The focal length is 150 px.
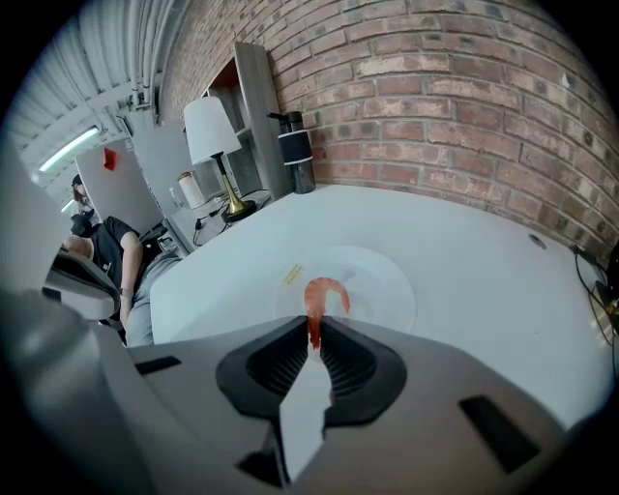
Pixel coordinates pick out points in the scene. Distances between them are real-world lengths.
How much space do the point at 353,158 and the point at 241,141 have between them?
20.94 inches

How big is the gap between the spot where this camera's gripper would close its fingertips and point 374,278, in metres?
0.10

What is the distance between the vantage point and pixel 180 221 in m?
0.63

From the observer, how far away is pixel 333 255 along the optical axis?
19.9cm

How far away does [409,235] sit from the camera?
0.22 m

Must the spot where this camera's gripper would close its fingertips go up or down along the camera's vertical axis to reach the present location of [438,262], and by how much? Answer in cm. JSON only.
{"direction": "up", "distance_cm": 3.1}

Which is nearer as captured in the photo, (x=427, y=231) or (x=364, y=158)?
(x=427, y=231)

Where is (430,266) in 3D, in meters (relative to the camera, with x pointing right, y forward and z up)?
(0.158, 0.165, -0.026)

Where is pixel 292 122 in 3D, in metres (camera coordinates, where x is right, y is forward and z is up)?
(-0.057, 0.333, 0.346)

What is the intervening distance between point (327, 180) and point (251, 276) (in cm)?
43.9

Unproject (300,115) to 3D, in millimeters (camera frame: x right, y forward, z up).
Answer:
(-37, 333, 373)

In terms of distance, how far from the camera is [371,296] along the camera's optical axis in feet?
0.48

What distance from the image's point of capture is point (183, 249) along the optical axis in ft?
4.22

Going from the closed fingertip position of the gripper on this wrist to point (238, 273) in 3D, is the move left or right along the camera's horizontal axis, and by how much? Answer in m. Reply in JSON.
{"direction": "left", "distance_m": 0.111}

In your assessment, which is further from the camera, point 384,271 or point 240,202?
point 240,202

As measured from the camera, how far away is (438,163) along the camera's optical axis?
26.8 cm

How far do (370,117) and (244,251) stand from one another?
452mm

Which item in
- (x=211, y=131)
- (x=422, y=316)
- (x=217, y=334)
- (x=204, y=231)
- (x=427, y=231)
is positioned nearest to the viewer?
(x=422, y=316)

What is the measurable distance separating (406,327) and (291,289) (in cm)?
12.7

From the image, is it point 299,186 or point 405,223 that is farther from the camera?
point 299,186

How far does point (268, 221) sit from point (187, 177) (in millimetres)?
787

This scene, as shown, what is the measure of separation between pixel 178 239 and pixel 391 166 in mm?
1852

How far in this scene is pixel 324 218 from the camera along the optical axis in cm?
31.1

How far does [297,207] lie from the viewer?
38.0 cm

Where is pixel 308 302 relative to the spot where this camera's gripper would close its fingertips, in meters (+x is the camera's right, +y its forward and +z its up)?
(0.003, 0.014, 0.006)

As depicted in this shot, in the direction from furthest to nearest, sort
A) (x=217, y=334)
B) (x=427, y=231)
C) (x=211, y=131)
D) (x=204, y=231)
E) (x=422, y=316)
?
(x=204, y=231) > (x=211, y=131) > (x=427, y=231) > (x=217, y=334) > (x=422, y=316)

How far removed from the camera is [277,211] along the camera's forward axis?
1.267 ft
